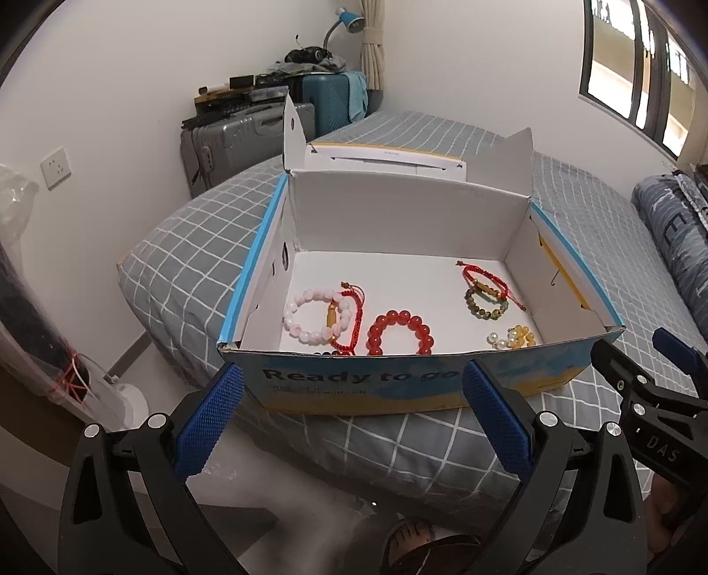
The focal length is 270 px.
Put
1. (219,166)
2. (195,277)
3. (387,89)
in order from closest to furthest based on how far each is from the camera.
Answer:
(195,277) → (219,166) → (387,89)

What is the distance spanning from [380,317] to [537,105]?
1316mm

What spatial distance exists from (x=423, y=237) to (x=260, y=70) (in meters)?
1.035

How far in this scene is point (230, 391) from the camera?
9.5 cm

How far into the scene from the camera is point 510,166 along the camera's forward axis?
0.362m

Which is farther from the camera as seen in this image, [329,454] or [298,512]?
[298,512]

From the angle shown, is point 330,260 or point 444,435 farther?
point 330,260

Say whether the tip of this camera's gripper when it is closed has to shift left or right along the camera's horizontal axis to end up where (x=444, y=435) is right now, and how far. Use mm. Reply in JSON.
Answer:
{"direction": "right", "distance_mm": 87}

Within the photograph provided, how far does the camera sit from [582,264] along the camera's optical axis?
0.222 meters

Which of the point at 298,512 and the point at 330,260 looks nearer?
the point at 330,260

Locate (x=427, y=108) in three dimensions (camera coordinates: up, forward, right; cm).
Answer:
(91.3, 110.2, 37.6)

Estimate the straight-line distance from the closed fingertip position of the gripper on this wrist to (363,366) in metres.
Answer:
0.023

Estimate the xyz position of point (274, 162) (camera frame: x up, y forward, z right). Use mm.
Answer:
(325, 617, -198)

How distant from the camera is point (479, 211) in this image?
0.334 metres

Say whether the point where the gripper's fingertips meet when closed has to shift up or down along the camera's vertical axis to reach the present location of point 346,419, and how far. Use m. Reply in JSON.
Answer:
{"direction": "down", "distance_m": 0.087}

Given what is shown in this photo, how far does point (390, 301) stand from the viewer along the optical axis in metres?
0.322

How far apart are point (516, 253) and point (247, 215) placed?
44.5 cm

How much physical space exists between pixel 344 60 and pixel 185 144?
779mm

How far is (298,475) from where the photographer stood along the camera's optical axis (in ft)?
2.091

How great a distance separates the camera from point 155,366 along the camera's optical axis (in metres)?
0.809

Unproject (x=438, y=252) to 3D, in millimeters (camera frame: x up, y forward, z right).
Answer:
(56, 384, 127)

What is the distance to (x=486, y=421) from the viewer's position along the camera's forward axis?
0.083 m

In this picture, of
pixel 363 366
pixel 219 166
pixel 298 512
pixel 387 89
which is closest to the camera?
pixel 363 366

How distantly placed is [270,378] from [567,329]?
12.55 inches

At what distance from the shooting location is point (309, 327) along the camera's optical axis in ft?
0.951

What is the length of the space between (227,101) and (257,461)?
1.126 metres

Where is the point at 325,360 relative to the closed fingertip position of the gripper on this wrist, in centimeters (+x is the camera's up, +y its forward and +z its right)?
(-0.3, 1.4, -1.5)
